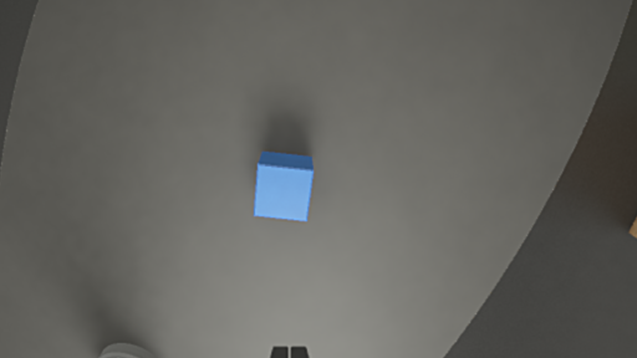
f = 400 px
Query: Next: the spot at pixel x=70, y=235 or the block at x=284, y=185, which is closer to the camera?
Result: block at x=284, y=185
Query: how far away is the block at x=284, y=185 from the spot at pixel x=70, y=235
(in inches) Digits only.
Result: 9.3
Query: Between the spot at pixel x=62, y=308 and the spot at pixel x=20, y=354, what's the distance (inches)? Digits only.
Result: 5.6
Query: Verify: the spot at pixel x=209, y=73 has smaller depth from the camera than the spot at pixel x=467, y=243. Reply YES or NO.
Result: YES.
